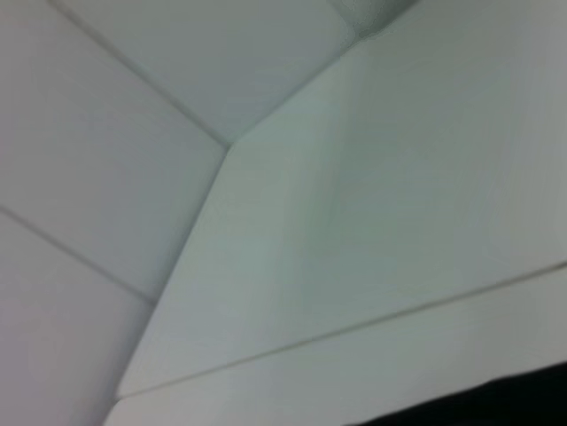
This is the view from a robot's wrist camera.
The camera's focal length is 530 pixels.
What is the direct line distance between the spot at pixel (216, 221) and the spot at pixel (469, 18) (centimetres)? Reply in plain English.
The distance from the spot at pixel (216, 221) to the spot at pixel (469, 18) is 54cm.
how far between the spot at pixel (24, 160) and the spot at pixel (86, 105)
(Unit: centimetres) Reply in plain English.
The 3D distance between the spot at pixel (24, 160) and the spot at pixel (86, 105) comes to 16cm.
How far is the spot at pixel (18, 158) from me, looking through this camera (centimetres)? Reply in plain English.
The distance from the camera to the spot at pixel (18, 158) is 90cm.
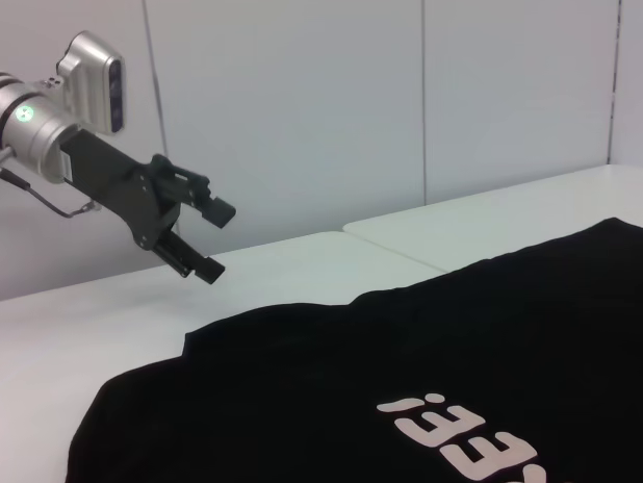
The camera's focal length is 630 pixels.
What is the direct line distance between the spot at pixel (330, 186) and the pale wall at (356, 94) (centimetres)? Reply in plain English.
The distance from the spot at pixel (330, 186) to the pale wall at (356, 94) is 14cm.
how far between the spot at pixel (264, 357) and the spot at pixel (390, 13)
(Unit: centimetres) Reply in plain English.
The 3D distance between the spot at pixel (264, 357) and the spot at pixel (390, 13) comes to 60cm.
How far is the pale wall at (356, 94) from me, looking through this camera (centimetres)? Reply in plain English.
The distance from the camera to the pale wall at (356, 94) is 92cm.
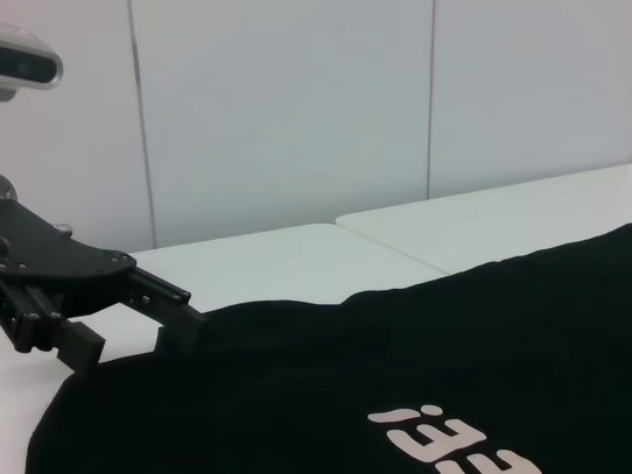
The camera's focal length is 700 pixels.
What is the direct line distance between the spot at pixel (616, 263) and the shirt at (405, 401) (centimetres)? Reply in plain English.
The distance from the spot at pixel (616, 263) to the shirt at (405, 401) is 35cm.
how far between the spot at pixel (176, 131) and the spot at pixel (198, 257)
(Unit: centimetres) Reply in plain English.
The 3D distance between the spot at pixel (176, 131) and the spot at pixel (198, 257) comes to 17cm.
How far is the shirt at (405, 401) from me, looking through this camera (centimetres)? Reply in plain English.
The distance from the camera to the shirt at (405, 401) is 46cm.
